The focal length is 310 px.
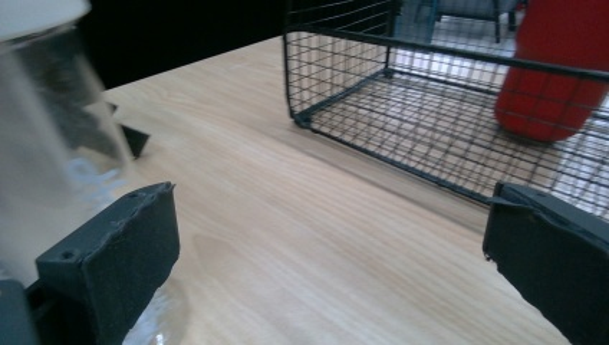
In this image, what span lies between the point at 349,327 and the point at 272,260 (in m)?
0.060

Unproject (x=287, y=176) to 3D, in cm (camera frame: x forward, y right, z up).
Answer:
(26.2, -1.3, -0.3)

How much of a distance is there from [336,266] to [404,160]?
4.99 inches

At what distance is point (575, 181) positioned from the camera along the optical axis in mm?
241

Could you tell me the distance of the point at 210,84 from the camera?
43.3cm

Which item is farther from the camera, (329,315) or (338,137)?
(338,137)

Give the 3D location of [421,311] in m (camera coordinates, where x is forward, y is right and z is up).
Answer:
(0.165, 0.063, -0.074)

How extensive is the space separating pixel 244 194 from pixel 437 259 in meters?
0.144

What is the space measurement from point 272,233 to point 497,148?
0.721 ft

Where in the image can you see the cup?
(50, 117)

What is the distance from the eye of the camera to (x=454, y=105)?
35.9 cm

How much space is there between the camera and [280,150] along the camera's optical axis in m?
0.295

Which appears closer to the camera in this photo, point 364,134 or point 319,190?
point 319,190

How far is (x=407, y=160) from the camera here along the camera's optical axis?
10.70 inches

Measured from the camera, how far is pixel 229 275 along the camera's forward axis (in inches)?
7.38

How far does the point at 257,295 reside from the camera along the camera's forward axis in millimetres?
176

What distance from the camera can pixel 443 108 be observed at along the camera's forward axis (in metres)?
0.351

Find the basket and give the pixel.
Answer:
(402,86)

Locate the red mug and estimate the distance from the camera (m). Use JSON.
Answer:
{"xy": [568, 74], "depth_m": 0.158}

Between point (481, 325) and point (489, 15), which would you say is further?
point (489, 15)
